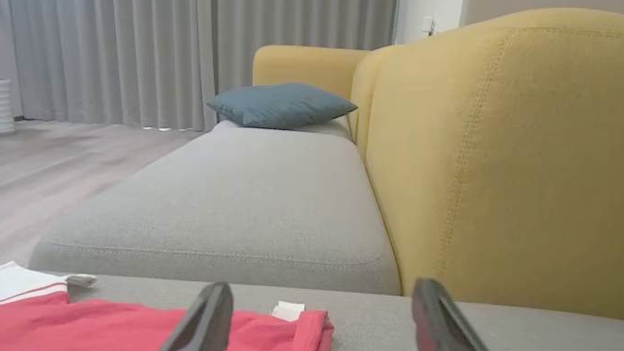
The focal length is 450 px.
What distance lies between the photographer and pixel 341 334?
1.212 ft

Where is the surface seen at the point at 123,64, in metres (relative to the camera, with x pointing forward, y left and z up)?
(3.800, 1.507, 0.873)

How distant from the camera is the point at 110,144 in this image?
10.224ft

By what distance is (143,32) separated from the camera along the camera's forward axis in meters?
3.745

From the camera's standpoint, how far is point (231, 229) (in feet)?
2.240

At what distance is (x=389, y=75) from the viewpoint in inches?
50.87

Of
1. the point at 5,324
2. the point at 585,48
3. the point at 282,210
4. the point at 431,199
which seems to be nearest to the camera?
the point at 5,324

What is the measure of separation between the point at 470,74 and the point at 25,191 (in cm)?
202.7

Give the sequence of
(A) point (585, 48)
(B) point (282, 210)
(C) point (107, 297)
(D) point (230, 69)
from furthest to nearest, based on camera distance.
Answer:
(D) point (230, 69), (B) point (282, 210), (A) point (585, 48), (C) point (107, 297)

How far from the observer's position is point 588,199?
53.2cm

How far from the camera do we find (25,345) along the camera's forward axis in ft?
1.031

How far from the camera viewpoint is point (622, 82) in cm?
50.9

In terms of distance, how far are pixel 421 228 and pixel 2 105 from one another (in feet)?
11.266

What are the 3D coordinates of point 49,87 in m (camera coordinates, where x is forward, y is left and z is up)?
(3.866, 2.158, 0.710)

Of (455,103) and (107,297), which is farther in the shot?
(455,103)

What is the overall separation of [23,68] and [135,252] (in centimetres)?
394.6

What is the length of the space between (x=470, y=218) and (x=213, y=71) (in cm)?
346.7

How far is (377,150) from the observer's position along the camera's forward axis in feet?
4.004

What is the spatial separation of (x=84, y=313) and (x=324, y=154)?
946 millimetres

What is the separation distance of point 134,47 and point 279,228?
3.528m

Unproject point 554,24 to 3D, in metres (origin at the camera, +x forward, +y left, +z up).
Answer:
(0.531, -0.271, 0.167)

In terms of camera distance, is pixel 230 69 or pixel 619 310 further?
pixel 230 69

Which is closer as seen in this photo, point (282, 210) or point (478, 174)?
point (478, 174)
